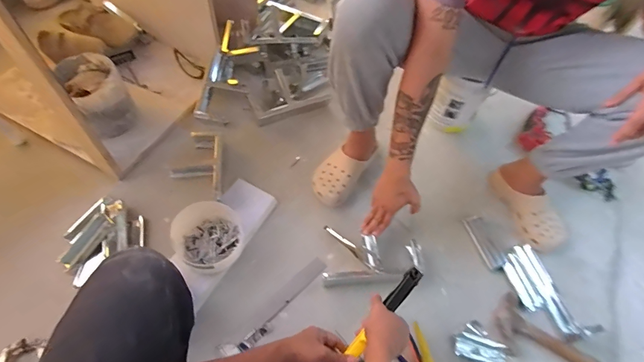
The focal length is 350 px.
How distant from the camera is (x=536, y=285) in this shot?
852 mm

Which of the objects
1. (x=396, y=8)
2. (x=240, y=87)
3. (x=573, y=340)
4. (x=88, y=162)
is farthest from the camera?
(x=240, y=87)

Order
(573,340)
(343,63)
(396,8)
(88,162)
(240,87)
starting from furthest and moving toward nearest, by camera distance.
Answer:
(240,87)
(88,162)
(573,340)
(343,63)
(396,8)

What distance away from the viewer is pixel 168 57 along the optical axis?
3.807 feet

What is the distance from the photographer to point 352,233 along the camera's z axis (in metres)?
0.90

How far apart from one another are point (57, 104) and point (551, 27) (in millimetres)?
1223

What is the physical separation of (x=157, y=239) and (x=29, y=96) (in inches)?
22.56

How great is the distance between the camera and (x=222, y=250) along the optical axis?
82.1cm

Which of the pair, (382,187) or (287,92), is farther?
(287,92)

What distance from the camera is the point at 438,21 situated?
643mm

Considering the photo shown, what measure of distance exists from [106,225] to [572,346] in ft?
3.51

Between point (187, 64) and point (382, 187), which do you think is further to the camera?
point (187, 64)

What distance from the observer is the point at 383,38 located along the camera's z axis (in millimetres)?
657

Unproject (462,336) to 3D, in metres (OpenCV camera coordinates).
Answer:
(0.306, 0.339, 0.774)

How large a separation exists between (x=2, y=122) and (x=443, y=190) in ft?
3.92

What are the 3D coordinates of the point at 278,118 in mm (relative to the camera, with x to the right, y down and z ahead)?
(-130, -189, 1073)

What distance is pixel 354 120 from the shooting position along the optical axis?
2.744 feet

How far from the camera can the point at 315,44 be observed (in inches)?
45.92

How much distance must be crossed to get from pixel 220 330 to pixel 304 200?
37.1cm

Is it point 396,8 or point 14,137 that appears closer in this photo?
point 396,8

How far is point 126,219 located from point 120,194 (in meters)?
0.07

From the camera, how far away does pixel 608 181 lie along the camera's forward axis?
3.296 feet

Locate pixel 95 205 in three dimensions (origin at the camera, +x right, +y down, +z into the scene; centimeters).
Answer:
(-54.5, 5.9, 85.4)
